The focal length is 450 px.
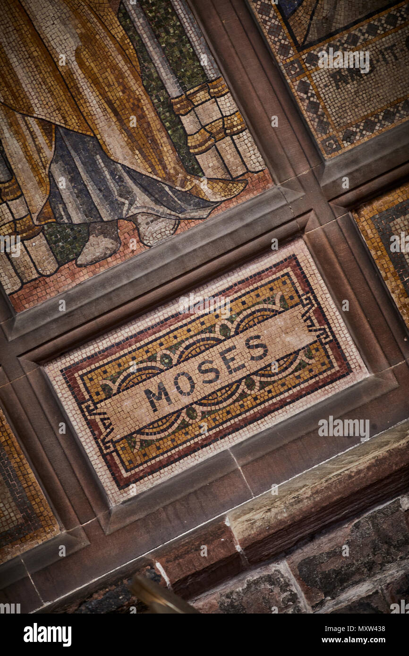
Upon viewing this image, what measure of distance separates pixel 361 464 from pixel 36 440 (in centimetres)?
251

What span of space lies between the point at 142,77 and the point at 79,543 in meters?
3.69

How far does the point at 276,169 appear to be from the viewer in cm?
356

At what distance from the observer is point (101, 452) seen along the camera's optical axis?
3.60 m

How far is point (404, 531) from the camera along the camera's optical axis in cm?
326

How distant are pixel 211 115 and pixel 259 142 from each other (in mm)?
429

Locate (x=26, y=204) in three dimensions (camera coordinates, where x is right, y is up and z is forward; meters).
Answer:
(-1.40, 0.97, 3.52)

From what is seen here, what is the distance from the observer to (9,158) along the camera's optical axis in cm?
350

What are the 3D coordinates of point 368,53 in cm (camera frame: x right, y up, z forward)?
(127, 213, 349)

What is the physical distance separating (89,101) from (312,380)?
2.82 m

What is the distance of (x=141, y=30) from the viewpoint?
11.3ft

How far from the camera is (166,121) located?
138 inches

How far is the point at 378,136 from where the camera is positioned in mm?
3539

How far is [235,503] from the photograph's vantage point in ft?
11.6

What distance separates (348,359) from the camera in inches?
144

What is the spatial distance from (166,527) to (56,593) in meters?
1.00

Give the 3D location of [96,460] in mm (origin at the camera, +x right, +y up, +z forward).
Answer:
(-868, -1069, 3607)

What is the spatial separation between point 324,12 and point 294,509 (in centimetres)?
377
